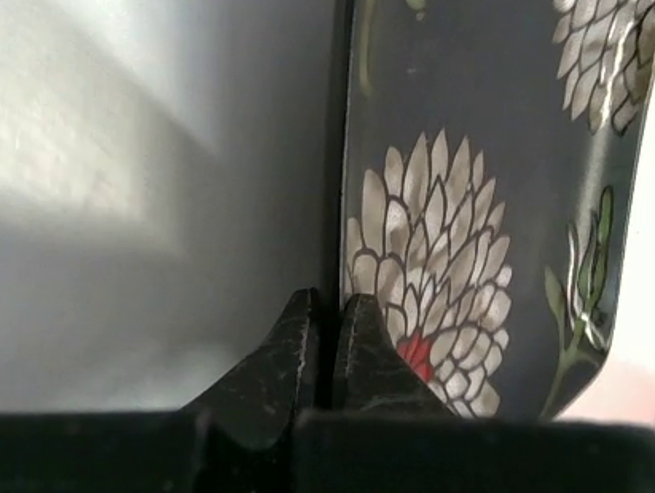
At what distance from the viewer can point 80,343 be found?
12.3 centimetres

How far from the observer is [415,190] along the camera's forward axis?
0.526 feet

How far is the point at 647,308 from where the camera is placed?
43.6 centimetres

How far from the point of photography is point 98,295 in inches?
4.83

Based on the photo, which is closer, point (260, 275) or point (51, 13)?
point (51, 13)

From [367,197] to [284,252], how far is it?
2.6cm

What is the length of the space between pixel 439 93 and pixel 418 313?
60mm

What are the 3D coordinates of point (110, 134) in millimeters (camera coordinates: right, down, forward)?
(-40, -21, 117)

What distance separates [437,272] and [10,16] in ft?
0.39

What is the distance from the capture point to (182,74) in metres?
0.12

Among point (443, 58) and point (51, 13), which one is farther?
point (443, 58)

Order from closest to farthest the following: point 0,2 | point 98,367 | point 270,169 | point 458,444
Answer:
point 458,444
point 0,2
point 98,367
point 270,169

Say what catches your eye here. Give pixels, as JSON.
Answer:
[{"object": "plate", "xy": [501, 136]}]

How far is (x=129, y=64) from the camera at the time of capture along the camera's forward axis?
0.12m

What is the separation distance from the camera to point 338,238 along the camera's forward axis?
0.464 feet

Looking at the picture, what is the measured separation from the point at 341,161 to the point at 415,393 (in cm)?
6.5

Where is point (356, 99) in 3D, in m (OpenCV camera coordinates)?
(0.006, -0.032, 0.136)

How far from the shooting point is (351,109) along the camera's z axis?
13.5 centimetres
